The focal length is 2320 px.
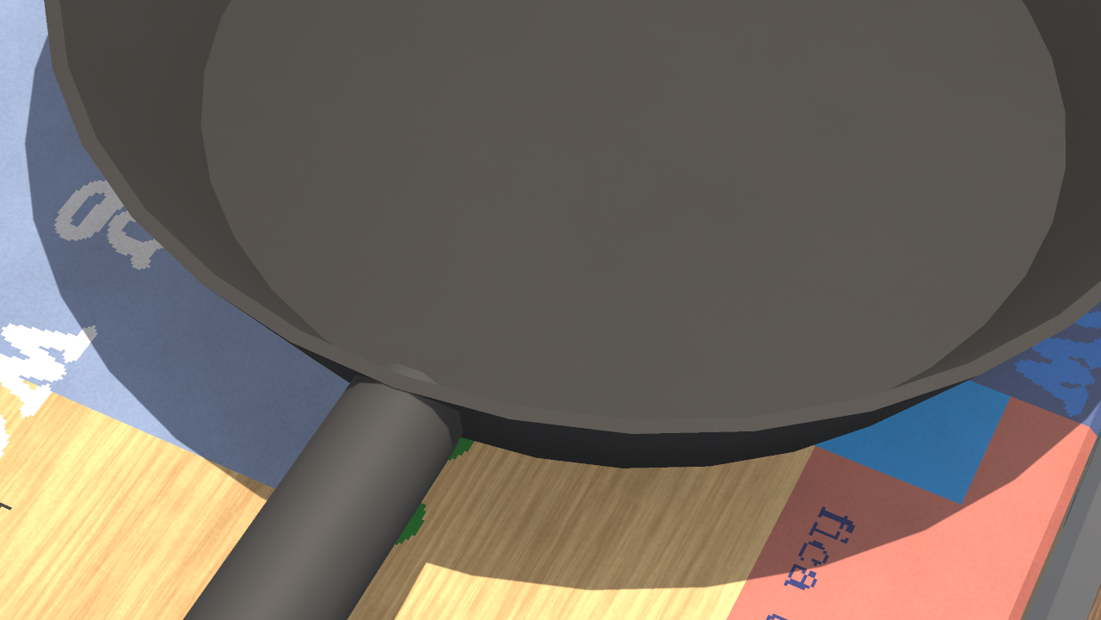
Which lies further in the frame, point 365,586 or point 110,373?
point 110,373

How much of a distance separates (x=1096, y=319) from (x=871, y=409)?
0.091m

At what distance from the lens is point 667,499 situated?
441 millimetres

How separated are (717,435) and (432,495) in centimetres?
6.7

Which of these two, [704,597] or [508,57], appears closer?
[704,597]

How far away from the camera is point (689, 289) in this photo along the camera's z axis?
0.467 metres

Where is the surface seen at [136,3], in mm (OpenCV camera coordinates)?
(-86, -64, 485)

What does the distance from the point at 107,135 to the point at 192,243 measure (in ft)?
0.093

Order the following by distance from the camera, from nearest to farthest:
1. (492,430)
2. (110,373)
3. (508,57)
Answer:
1. (492,430)
2. (110,373)
3. (508,57)

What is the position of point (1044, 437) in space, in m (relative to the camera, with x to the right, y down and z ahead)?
(0.096, 0.025, 0.452)

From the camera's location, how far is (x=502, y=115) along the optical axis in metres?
0.496

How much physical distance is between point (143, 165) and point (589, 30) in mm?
113

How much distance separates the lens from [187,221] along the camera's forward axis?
17.54 inches

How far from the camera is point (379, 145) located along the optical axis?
49.0 centimetres

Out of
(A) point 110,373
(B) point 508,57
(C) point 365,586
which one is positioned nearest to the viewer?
(C) point 365,586

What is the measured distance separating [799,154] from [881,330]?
4.9 cm

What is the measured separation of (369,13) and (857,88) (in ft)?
0.356

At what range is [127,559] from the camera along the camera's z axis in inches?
16.91

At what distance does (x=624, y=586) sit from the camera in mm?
428

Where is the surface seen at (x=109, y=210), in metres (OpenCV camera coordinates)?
(-0.092, -0.021, 0.482)

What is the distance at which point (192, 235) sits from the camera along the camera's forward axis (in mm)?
440

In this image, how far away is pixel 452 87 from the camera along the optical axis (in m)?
0.501
